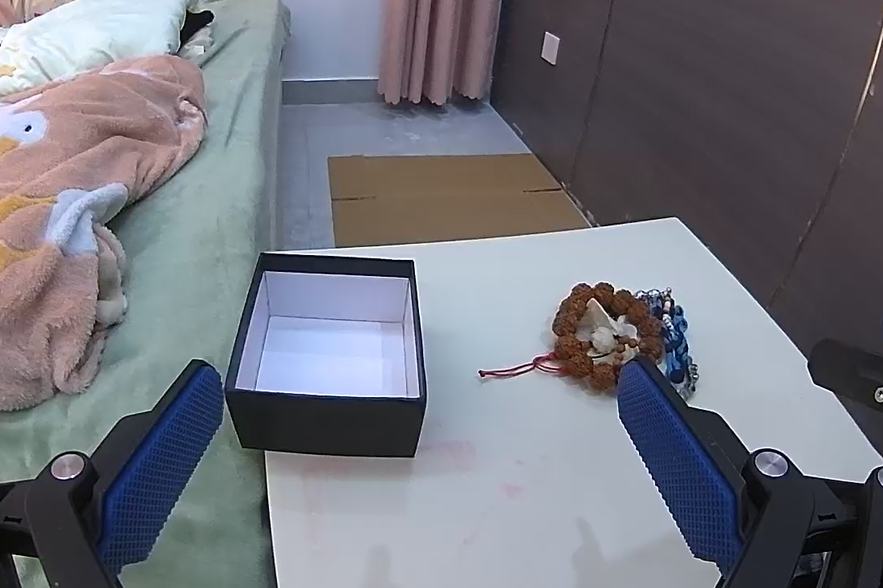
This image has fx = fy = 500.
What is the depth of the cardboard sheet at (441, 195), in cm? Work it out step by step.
Real size ~ 68.7 cm
Edges: (331, 202), (562, 188)
Apparent size = sqrt((562 - 331)**2 + (202 - 188)**2) = 231 px
Distance = focal length * real size / apparent size = 500 * 68.7 / 231 = 148.7 cm
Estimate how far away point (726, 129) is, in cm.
81.4
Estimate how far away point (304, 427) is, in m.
0.249
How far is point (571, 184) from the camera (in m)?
1.419
